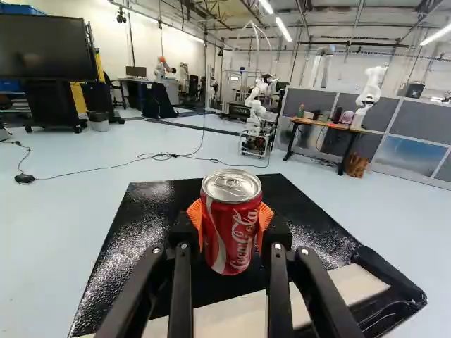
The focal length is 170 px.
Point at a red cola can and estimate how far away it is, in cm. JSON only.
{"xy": [230, 191], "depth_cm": 14.8}
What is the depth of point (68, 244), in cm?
109.4
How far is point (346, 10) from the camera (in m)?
5.65
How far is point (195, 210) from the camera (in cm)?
17.0
